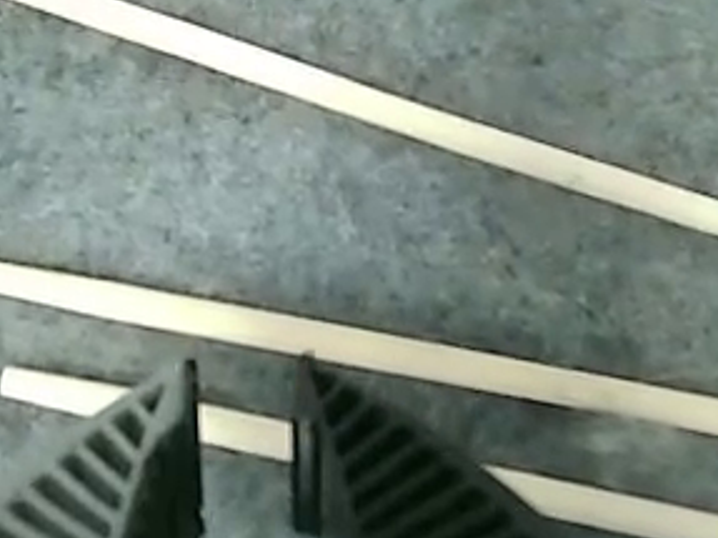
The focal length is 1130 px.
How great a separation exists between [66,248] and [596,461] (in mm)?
83

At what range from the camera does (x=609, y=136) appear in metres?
0.176

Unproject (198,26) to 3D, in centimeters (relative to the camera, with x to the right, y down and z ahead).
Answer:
(-2.5, -3.8, 17.2)

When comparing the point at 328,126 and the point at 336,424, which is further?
the point at 328,126

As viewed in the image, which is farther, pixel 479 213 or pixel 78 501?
pixel 479 213

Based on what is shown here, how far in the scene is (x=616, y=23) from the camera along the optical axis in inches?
7.08

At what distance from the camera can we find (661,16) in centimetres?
18.1

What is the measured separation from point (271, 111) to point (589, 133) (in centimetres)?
4.9

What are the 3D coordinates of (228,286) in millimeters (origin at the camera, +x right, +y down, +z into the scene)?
(-19, 3, 165)

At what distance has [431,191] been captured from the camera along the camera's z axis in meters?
0.171

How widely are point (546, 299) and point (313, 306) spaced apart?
0.035 meters

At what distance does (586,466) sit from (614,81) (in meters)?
0.060

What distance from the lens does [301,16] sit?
0.174 m

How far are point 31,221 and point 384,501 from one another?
3.24 inches

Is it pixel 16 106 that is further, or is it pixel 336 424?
pixel 16 106

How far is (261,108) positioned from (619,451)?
0.073 meters

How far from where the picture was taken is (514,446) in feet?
0.541

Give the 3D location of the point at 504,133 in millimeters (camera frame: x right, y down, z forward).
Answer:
(22, -21, 173)

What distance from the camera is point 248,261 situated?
0.166 metres

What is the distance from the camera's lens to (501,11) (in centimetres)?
17.8

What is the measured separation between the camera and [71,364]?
16.0 centimetres
